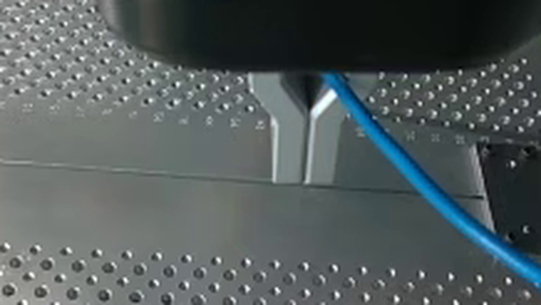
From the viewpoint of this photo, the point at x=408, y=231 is 21 inches away.
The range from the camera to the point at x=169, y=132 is 23 inches.
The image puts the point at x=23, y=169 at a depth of 21 inches.
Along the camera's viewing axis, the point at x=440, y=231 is 22 inches out.
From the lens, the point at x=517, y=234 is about 22 inches away.
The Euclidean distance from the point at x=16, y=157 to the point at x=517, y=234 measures 14 inches.
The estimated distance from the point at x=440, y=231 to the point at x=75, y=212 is 10 inches.
